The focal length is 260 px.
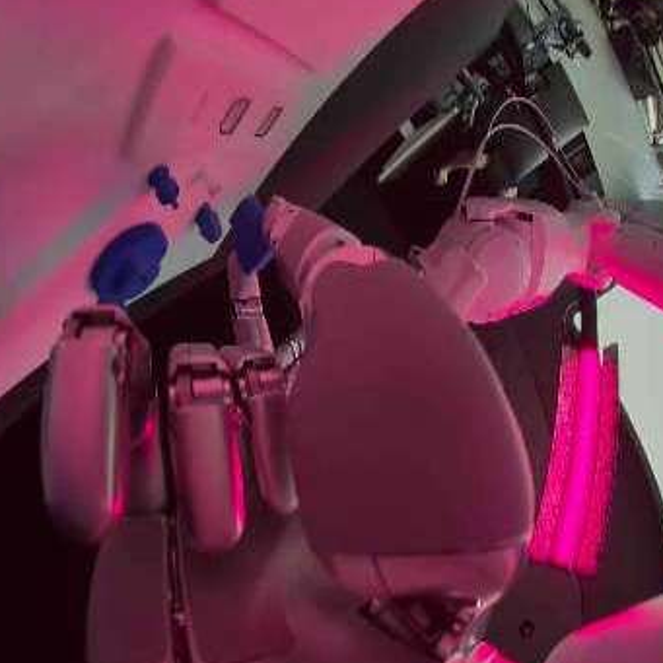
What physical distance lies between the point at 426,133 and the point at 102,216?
155.2cm

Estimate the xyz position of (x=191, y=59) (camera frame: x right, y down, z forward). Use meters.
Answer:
(-0.054, -0.087, 0.072)

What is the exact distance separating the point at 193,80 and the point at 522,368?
2477 millimetres

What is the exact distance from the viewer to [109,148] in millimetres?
75

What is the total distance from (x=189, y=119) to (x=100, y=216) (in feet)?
0.213

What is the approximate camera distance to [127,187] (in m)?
0.104

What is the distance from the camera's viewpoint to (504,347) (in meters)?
2.150

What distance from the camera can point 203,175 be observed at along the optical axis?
0.158 m

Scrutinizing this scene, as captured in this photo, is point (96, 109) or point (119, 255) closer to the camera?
point (96, 109)

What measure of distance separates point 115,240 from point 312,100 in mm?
167

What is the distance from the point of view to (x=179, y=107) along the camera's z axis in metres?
0.088

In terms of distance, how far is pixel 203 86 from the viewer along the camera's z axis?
8.9cm

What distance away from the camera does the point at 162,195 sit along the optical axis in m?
0.122

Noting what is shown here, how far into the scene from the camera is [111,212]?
0.351 feet

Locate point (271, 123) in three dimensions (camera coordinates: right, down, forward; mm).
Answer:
(-42, -120, 162)

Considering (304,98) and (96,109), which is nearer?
(96,109)

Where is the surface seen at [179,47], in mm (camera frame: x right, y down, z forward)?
(-55, -85, 65)

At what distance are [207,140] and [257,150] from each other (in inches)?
2.65

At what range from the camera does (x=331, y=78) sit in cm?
16.7

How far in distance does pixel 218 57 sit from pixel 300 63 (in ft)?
0.208
